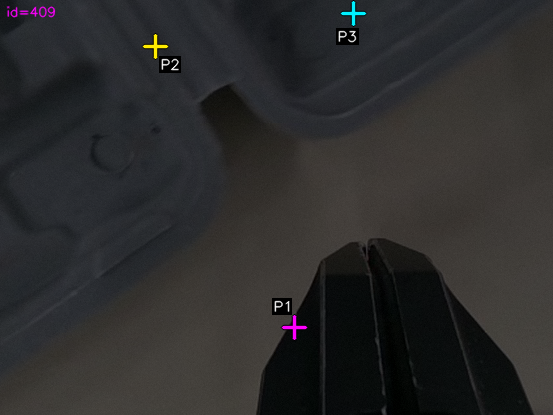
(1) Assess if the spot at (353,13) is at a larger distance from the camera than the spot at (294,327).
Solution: yes
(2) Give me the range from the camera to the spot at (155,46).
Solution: 9.2 centimeters.
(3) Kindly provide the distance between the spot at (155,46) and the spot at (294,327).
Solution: Estimated: 5.4 centimeters.
